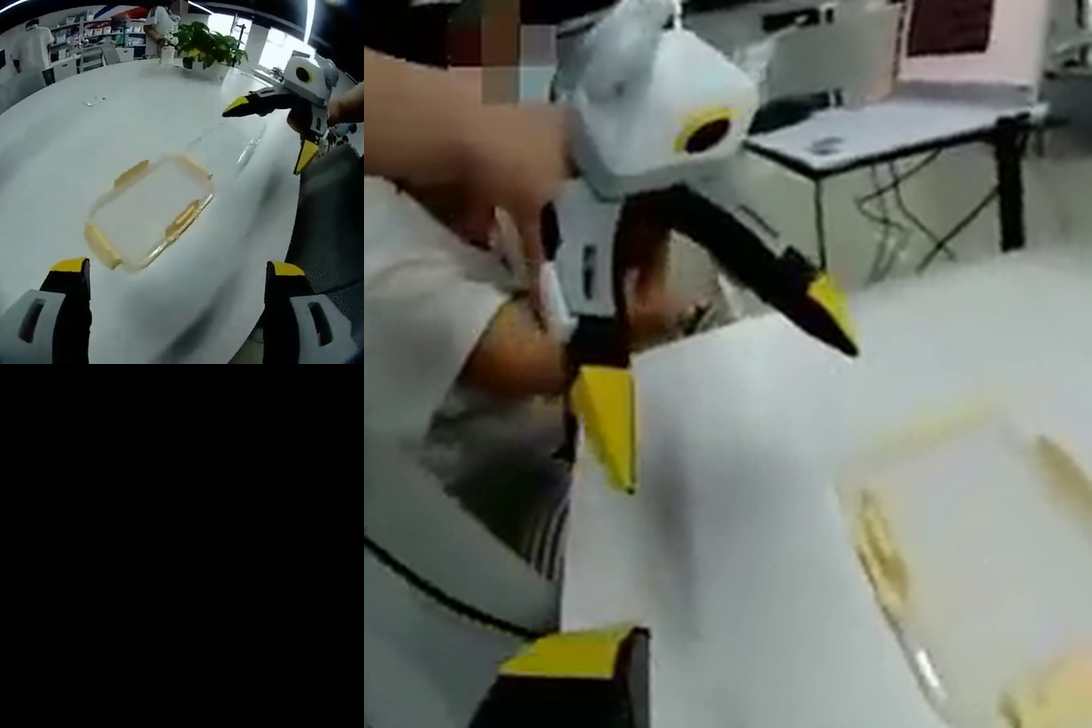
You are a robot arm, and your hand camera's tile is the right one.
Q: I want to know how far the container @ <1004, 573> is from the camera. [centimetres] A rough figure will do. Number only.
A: 23
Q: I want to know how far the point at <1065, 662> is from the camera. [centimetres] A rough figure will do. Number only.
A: 18
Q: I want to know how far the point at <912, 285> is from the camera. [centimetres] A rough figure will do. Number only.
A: 55
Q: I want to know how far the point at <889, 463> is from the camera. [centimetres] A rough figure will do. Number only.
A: 32
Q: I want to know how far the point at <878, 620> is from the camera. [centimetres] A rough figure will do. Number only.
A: 23
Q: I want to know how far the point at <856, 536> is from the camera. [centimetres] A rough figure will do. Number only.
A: 28
